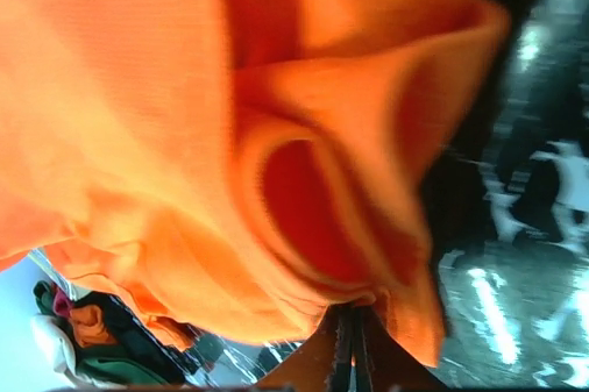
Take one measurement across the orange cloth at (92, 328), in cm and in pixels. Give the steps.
Real size ≈ 5.2 cm
Edge pixels: (87, 307), (96, 345)
Size in the image = √((96 − 87)² + (345 − 307)²) = 39 px
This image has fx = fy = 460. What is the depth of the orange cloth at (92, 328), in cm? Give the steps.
Distance = focal length × real size / size in the image = 460 × 5.2 / 39 = 61.3 cm
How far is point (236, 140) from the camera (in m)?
0.101
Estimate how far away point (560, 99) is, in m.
0.076
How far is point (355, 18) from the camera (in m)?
0.081
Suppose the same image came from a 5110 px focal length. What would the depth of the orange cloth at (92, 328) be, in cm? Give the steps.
Distance = focal length × real size / size in the image = 5110 × 5.2 / 39 = 681.3 cm
